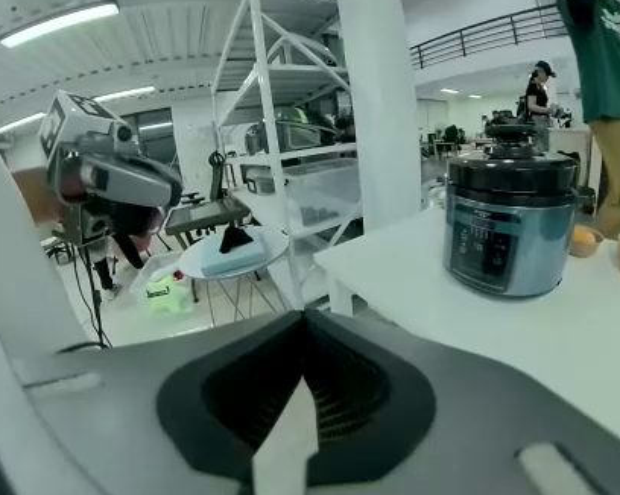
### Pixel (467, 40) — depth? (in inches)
143.4 inches.

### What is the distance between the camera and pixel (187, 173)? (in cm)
Roughly 479.8 centimetres from the viewpoint.

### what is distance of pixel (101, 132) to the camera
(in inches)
It's roughly 7.0 inches from the lens.

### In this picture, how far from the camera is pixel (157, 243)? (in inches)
Its depth is about 112.5 inches.

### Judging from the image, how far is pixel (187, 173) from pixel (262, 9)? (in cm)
I'd say 478.0 centimetres.

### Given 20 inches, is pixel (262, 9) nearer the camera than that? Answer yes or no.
no

